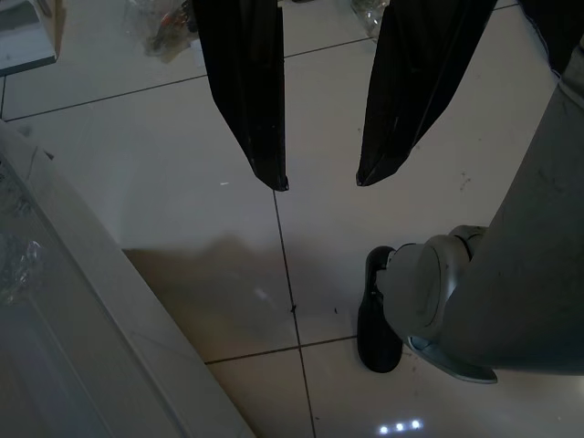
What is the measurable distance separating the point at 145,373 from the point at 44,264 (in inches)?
5.86

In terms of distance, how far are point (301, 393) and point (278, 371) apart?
0.163 ft

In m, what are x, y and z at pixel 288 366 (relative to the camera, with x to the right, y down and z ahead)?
(-0.005, 0.230, 0.591)

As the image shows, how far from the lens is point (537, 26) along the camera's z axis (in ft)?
2.29

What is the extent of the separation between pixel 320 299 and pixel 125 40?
666 millimetres

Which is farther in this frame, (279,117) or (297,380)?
(297,380)

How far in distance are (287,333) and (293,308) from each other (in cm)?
4.1

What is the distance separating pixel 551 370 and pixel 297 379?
0.48 metres

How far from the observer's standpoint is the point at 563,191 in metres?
0.12

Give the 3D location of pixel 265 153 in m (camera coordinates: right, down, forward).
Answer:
(-0.006, -0.017, 0.086)

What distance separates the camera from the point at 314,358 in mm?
592

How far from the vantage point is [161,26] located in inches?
28.28

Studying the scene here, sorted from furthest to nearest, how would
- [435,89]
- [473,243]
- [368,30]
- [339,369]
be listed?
[368,30] > [339,369] > [473,243] > [435,89]

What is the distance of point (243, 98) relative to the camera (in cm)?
7.3

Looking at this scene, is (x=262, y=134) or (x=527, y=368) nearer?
(x=262, y=134)

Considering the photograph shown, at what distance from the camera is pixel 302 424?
0.56 metres

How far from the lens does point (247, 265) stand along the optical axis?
2.054ft

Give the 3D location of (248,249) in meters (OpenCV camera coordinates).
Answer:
(-0.076, 0.041, 0.633)

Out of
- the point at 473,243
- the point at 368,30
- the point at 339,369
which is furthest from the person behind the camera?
the point at 368,30

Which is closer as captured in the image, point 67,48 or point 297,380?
point 297,380

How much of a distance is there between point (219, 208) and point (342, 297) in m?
0.27

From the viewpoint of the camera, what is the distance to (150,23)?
72.6 centimetres

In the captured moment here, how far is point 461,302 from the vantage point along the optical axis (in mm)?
203
